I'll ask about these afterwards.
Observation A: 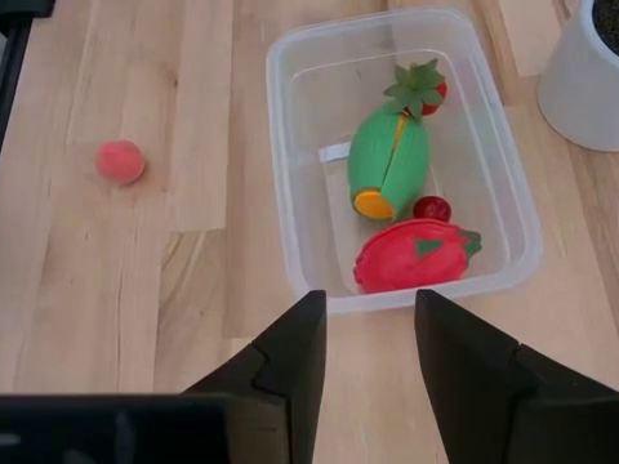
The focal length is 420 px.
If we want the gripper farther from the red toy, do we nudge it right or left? left
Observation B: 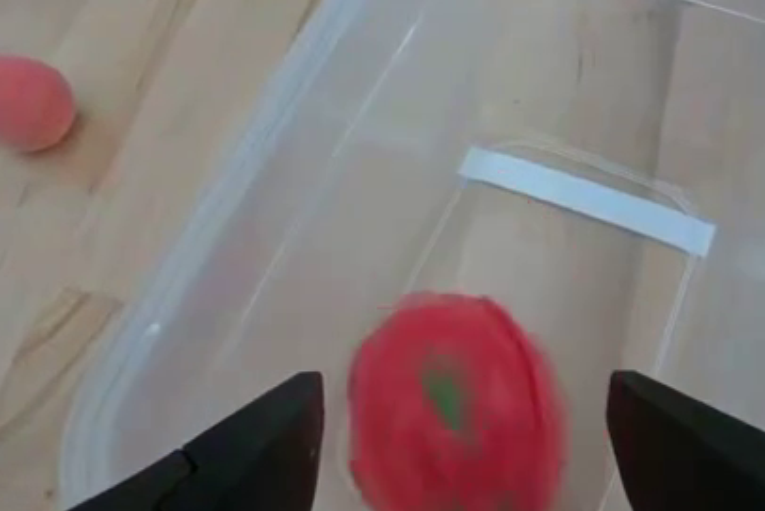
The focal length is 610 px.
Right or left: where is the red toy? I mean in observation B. left
